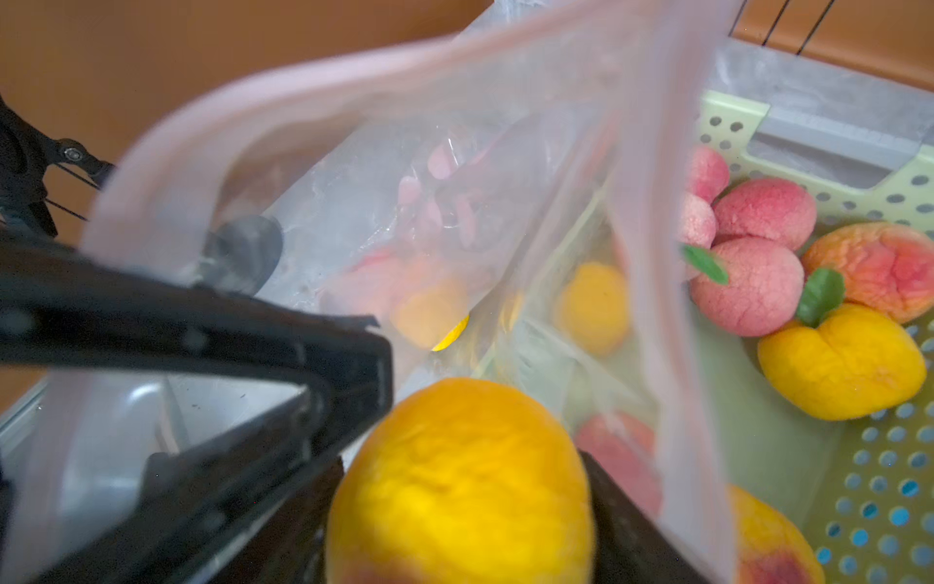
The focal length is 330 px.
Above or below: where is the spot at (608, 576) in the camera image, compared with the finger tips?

Below.

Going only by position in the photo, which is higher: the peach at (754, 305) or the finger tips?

The peach at (754, 305).

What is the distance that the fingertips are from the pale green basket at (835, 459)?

27.2 cm.

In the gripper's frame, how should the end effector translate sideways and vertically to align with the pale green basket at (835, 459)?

24.1 cm to the right, then 9.9 cm down.

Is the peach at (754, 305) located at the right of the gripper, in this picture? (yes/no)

Yes.

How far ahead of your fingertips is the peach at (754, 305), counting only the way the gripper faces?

12.3 cm.

